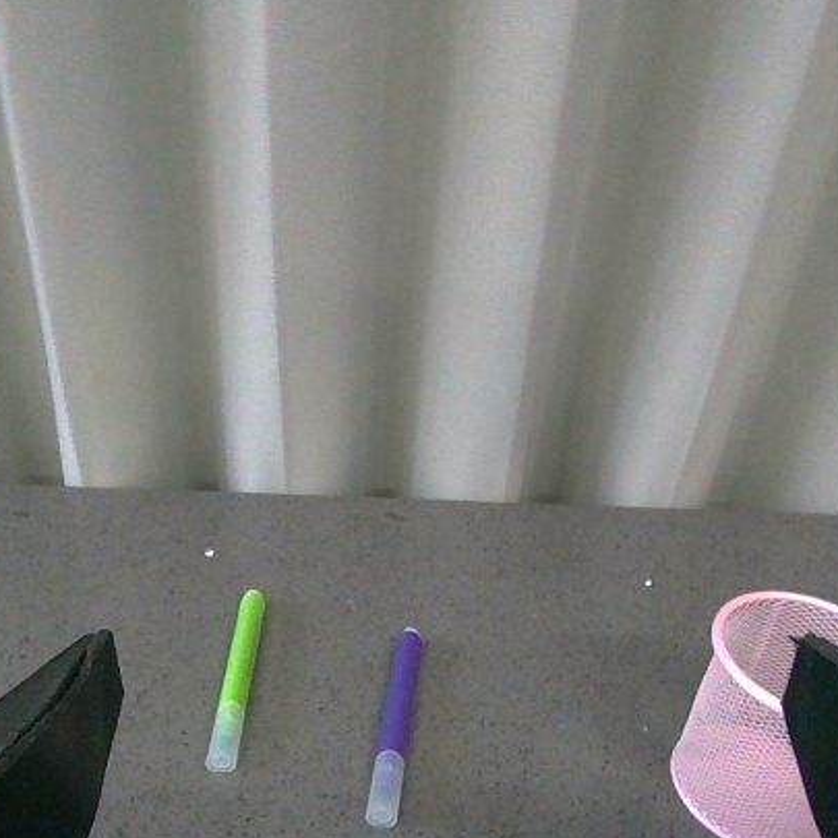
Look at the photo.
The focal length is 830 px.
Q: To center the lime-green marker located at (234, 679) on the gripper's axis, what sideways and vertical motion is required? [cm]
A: 8.5 centimetres left, then 25.6 centimetres down.
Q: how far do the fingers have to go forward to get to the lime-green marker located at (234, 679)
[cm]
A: Approx. 27.5 centimetres.
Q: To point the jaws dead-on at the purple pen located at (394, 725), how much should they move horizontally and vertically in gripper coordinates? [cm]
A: 0.5 centimetres right, then 26.5 centimetres down.
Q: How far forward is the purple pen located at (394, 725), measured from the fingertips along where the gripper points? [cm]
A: Approx. 24.9 centimetres.
